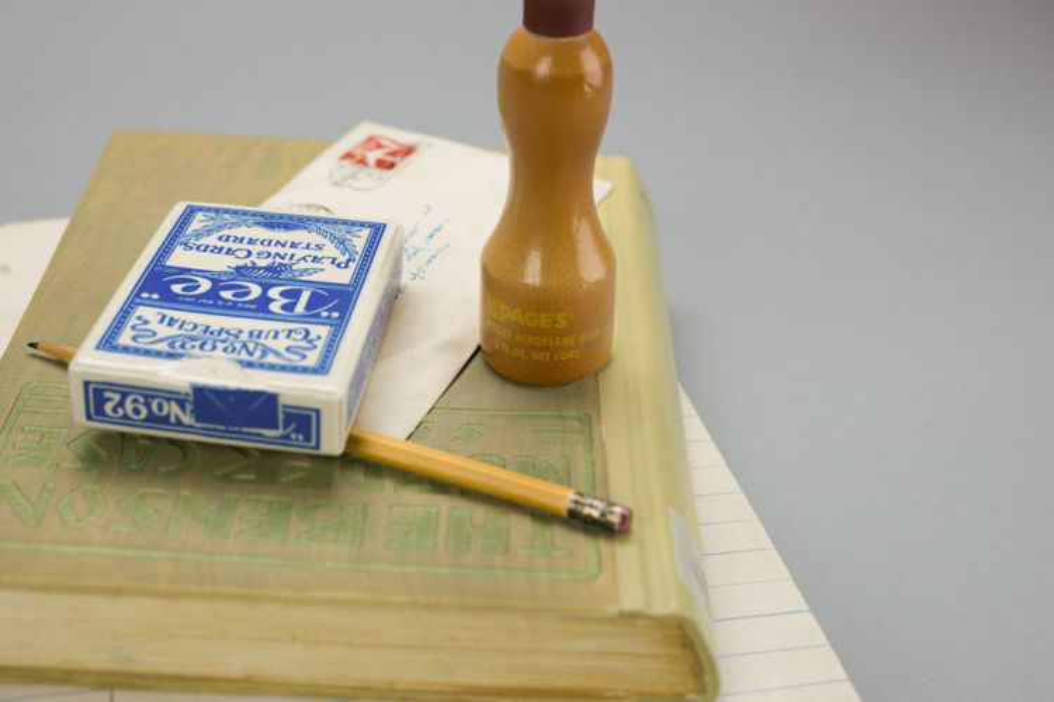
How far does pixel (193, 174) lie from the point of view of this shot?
approximately 27.0 in
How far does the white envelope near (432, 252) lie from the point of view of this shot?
approximately 25.1 in
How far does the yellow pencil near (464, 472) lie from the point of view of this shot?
approximately 21.0 in
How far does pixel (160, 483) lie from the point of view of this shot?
approximately 21.0 in
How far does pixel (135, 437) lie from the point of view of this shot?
approximately 21.5 in
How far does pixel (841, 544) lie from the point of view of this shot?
approximately 25.4 in
